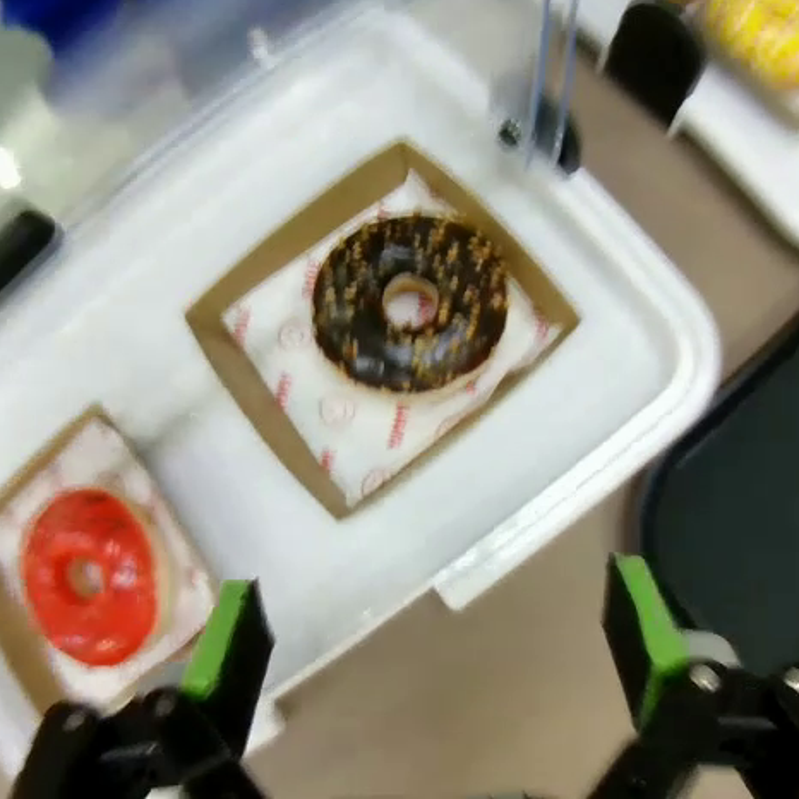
Q: Planning a pinch grasp on the brown donut @ 443,258: how wide is it? Report lengths in cm. Reply in plain English.
A: The width across the brown donut @ 443,258 works out to 8.9cm.
Q: The shallow brown cardboard box @ 381,174 to the brown donut @ 443,258, how far? Report lengths in cm. Reply in plain English.
A: The Euclidean distance from the shallow brown cardboard box @ 381,174 to the brown donut @ 443,258 measures 6.1cm.
